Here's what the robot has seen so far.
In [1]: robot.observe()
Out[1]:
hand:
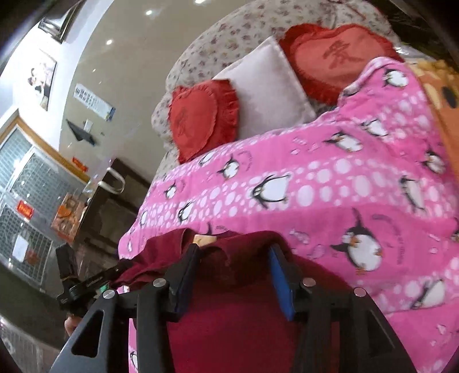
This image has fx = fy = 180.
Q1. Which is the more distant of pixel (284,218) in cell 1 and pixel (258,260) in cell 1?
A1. Probably pixel (284,218) in cell 1.

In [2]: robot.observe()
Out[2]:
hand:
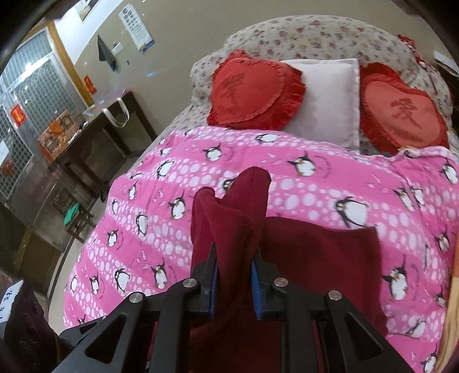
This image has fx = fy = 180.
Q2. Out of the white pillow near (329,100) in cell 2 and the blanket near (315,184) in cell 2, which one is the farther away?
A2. That's the white pillow.

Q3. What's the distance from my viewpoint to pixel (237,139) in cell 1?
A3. About 57.5cm.

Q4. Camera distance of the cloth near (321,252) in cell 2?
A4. It's 15.9cm away.

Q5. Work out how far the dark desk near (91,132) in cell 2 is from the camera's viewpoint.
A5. Its depth is about 110.1cm.

